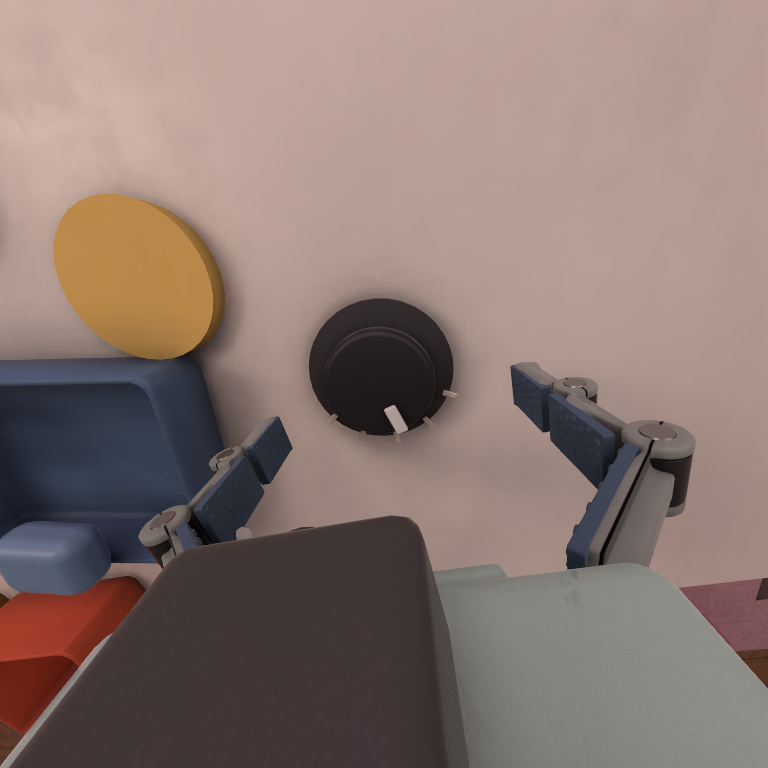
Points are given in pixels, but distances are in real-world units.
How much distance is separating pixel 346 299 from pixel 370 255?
0.03m

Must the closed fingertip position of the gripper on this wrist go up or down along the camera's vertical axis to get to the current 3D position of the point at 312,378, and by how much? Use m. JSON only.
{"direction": "up", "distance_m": 0.019}

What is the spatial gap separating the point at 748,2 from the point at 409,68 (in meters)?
0.16

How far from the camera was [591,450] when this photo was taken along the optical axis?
0.10 metres

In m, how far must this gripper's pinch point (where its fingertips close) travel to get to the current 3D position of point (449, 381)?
0.05

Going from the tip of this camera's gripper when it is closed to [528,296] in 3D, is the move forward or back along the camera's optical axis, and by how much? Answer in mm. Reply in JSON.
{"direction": "forward", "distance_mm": 19}

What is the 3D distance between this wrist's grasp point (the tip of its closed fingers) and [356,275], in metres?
0.09

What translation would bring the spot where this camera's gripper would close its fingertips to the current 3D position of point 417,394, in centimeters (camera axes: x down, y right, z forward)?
(-0.9, 1.5, 0.5)

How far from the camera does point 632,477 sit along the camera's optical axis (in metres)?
0.07

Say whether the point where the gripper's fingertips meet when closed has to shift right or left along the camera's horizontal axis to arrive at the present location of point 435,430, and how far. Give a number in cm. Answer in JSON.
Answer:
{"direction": "right", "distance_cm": 3.6}

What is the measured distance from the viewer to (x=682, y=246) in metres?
0.18

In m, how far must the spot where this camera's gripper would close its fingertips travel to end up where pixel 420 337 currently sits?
0.05

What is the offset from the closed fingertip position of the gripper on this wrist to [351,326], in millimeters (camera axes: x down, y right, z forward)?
(-53, -27, 15)

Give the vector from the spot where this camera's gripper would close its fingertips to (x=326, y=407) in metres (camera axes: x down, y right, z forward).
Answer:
(0.002, -0.048, 0.037)

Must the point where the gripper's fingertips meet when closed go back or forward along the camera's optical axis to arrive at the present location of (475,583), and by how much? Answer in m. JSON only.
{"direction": "back", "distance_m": 0.128}

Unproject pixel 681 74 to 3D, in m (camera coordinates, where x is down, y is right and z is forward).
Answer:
(-0.160, 0.154, 0.147)

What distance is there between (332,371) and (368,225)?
0.09 meters

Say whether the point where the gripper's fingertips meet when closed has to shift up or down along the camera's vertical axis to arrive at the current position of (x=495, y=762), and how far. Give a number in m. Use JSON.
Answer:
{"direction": "down", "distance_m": 0.021}

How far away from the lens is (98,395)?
8.85 inches

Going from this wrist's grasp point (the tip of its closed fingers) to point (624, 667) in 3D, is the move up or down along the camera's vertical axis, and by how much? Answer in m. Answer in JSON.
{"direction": "down", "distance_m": 0.016}
